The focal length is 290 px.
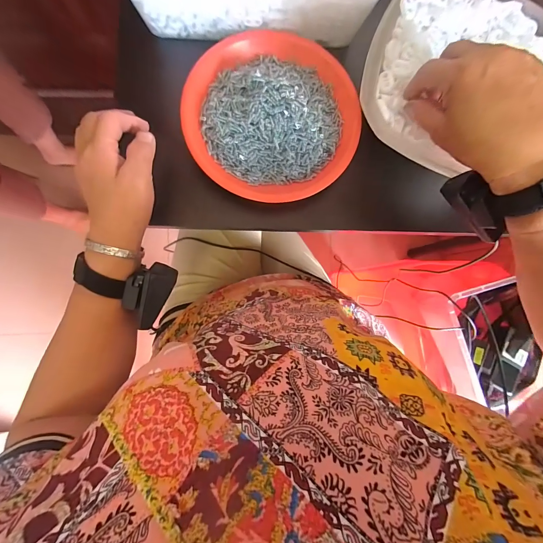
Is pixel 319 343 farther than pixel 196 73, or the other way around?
pixel 196 73

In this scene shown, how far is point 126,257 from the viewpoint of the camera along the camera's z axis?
0.957 ft

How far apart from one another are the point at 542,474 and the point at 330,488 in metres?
0.14

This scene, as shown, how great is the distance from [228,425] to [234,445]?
1.3cm

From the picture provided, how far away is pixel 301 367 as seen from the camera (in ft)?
0.72

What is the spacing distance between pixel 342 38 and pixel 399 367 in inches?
14.55

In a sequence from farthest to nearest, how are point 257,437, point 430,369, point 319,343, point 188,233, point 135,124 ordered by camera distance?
point 430,369
point 188,233
point 135,124
point 319,343
point 257,437

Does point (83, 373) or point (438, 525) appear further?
point (83, 373)

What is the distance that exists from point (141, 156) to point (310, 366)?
0.787ft

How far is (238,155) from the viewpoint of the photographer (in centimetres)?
32.0

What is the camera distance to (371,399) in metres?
0.19

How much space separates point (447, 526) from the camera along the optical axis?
144 mm

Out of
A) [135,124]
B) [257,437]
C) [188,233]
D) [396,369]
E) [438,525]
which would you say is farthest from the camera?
[188,233]

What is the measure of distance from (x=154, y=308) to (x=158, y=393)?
12.9 centimetres

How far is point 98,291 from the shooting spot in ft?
0.97

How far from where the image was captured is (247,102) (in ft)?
1.00

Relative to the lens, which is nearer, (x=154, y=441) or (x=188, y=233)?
(x=154, y=441)

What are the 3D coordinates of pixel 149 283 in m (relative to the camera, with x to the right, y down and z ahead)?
(-0.123, 0.012, 0.296)

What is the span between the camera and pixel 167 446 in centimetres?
18.3

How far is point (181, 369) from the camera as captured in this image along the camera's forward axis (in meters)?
0.22

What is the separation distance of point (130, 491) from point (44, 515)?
4.7 centimetres

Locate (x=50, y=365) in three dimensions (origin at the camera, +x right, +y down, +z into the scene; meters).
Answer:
(-0.222, 0.094, 0.301)

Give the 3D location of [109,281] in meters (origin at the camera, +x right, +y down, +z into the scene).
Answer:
(-0.162, 0.010, 0.295)
